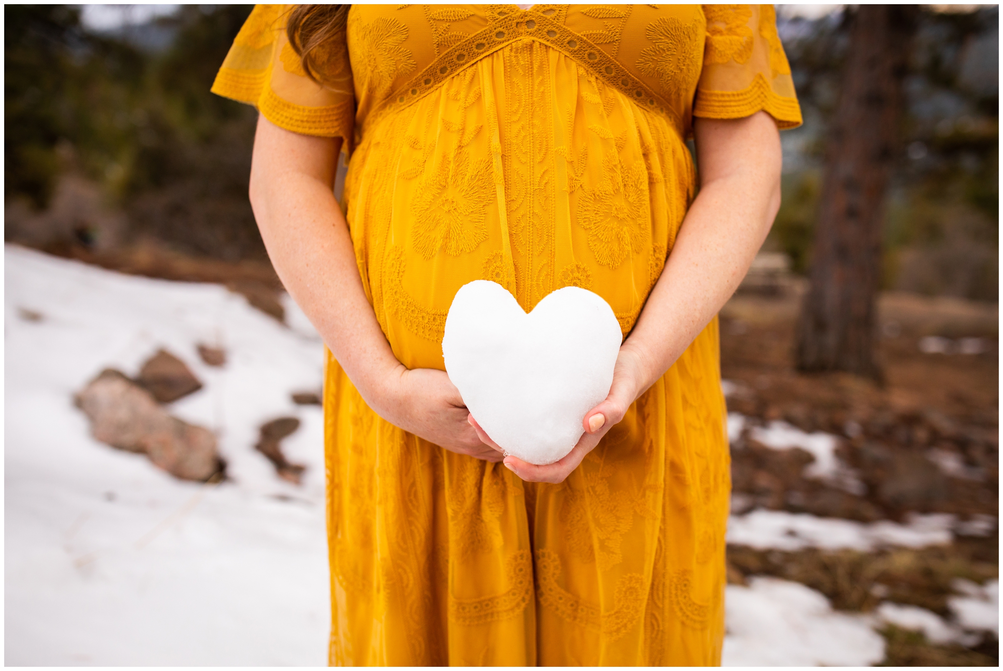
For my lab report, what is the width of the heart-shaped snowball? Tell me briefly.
About 131 millimeters, judging by the image.
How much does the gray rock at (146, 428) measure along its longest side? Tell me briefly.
Roughly 342 millimeters.
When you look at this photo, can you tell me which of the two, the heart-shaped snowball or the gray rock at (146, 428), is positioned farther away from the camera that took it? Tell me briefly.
The gray rock, I'd say.
